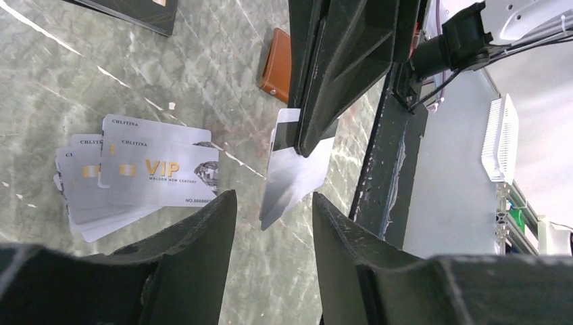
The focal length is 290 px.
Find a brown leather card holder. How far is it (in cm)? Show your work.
Position in the image: (273, 82)
Edge pixels: (272, 95), (282, 30)
Size in the image = √((282 - 272)² + (95 - 30)²) = 66 px
Real size ≈ 7.9 cm
Depth = focal length · real size / size in the image = 290 · 7.9 / 66 = 34.7 cm
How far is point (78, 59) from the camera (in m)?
0.222
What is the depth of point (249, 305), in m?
0.282
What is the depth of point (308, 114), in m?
0.141
